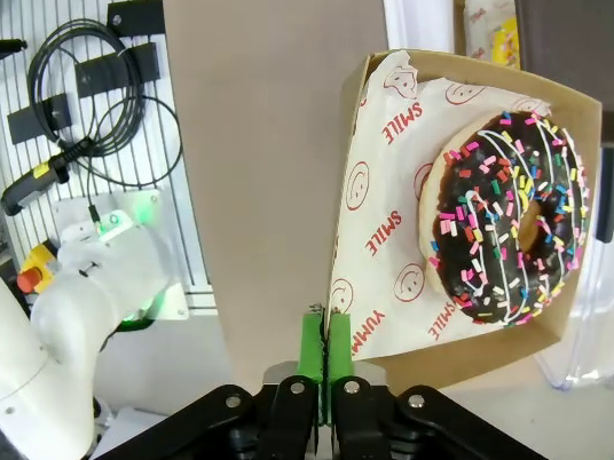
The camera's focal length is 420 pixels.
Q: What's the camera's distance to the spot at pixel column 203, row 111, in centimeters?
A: 44.8 centimeters
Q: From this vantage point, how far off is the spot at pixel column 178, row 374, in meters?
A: 1.807 meters
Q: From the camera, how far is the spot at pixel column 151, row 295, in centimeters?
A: 65.9 centimeters
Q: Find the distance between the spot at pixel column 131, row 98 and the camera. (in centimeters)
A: 59.0 centimeters
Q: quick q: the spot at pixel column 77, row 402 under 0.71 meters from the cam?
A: Yep
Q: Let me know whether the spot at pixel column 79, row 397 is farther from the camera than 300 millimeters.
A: Yep
